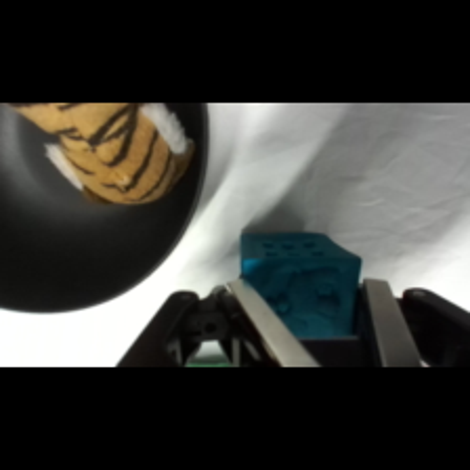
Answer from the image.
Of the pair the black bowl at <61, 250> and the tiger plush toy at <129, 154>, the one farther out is the black bowl.
